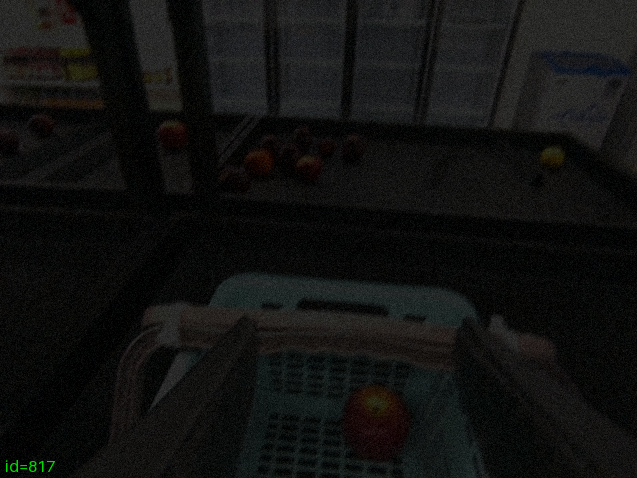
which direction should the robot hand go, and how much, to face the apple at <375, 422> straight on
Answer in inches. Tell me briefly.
Move the gripper 2.2 in to the right and 12.7 in down.

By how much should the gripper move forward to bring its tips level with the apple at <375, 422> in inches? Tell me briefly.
8.0 in forward.

